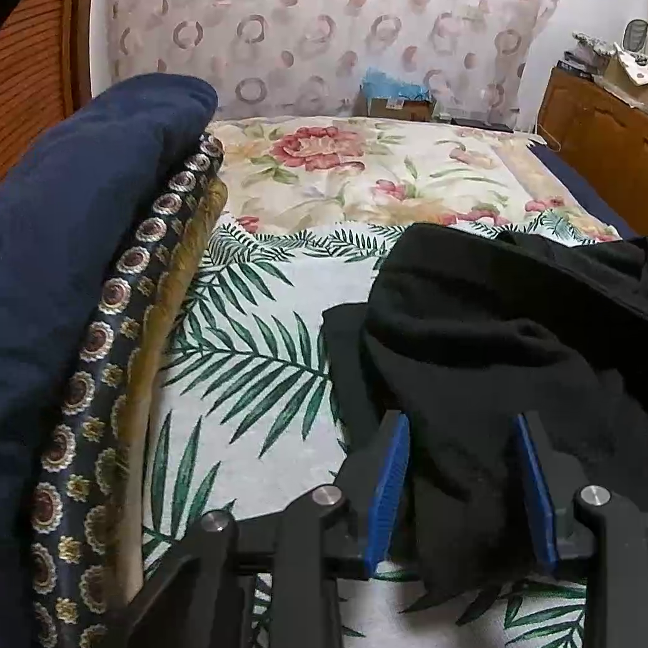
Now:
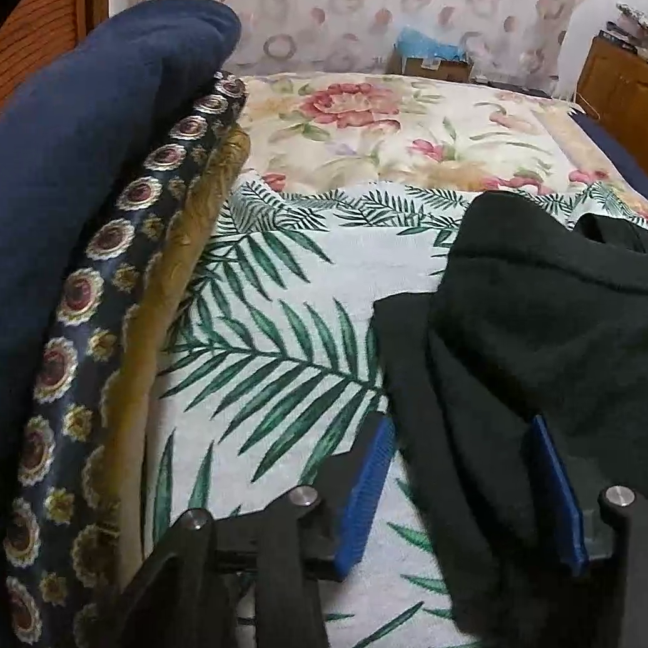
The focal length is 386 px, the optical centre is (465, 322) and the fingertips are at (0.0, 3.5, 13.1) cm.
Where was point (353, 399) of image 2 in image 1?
[306, 383]
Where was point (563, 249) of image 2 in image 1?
[478, 262]
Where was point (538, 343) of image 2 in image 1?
[465, 342]
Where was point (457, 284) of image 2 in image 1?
[387, 296]
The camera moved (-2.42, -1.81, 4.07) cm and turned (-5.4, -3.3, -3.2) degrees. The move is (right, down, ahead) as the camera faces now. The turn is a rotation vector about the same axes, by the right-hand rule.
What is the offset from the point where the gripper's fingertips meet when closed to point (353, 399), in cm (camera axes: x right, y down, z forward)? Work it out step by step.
Same point in image 1: (306, 383)
Lens distortion: small
Without the rotation = (306, 383) rotated by (5.4, 3.3, 3.2) degrees = (331, 337)
Parallax in y = 337 - 399 = -62 px
Pixels from centre = 337 - 322 = 15 px
Depth = (focal length × move down - pixels from centre × move ahead) / parallax = (386 × (-1.81) - 15 × 4.07) / (-62) = (-698.66 - 61.05) / (-62) = -759.71 / (-62) = 12.3 cm
Right of the camera ≈ -3.7 cm
Down from the camera ≈ 2.6 cm
From the fingertips = (right, down, depth) - fingertips = (-3.7, 2.6, 12.3) - (0.0, 3.5, 13.1) = (-3.7, -0.9, -0.8) cm
Is that point where the fingertips would close? maybe
